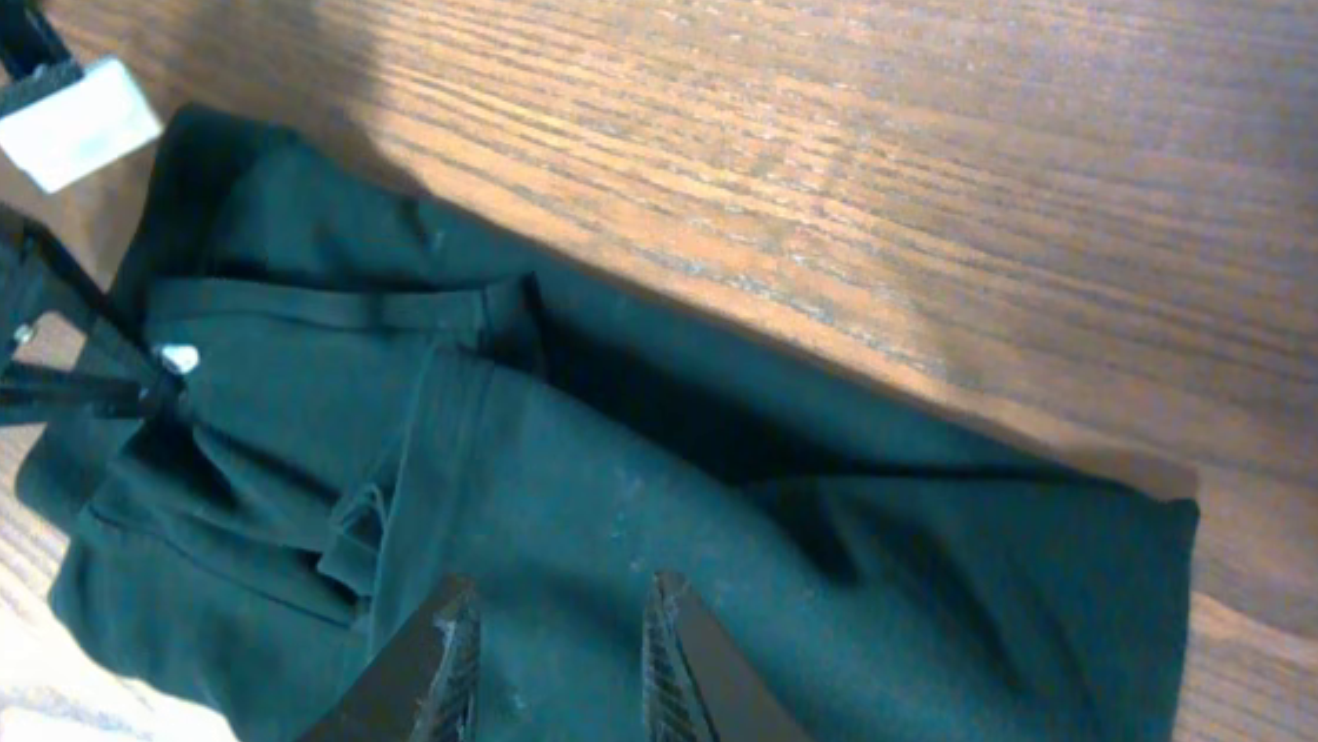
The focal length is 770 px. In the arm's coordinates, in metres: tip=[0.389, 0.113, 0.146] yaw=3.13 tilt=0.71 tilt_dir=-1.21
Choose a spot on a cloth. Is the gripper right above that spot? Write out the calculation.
Cloth: pixel (462, 413)
Where the gripper would land: (706, 569)
Error right in the image ≈ -0.076 m
Error up in the image ≈ 0.048 m
Image right, in the arm's axes = (cos(yaw), sin(yaw)) = (cos(3.13), sin(3.13)) = (-1.000, 0.012)
Image up, in the arm's axes = (-sin(yaw), cos(yaw)) = (-0.012, -1.000)
Move = error right × image right + error up × image up = -0.076 × (-1.000, 0.012) + 0.048 × (-0.012, -1.000) = (0.075, -0.049) m
Goal = tip + move = (0.389, 0.113) + (0.075, -0.049) = (0.464, 0.064) m
Distance to move = √(0.075² + (-0.049)²) = 0.090 m
Lined up (within 0.02 m)? 0.090 ≥ 0.02, so no
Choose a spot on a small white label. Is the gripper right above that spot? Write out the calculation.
Small white label: pixel (90, 123)
Where the gripper would land: (706, 569)
Error right in the image ≈ -0.177 m
Error up in the image ≈ 0.133 m
Image right, in the arm's axes = (cos(yaw), sin(yaw)) = (cos(3.13), sin(3.13)) = (-1.000, 0.012)
Image up, in the arm's axes = (-sin(yaw), cos(yaw)) = (-0.012, -1.000)
Move = error right × image right + error up × image up = -0.177 × (-1.000, 0.012) + 0.133 × (-0.012, -1.000) = (0.175, -0.135) m
Goal = tip + move = (0.389, 0.113) + (0.175, -0.135) = (0.564, -0.022) m
Distance to move = √(0.175² + (-0.135)²) = 0.221 m
Lined up (within 0.02 m)? 0.221 ≥ 0.02, so no
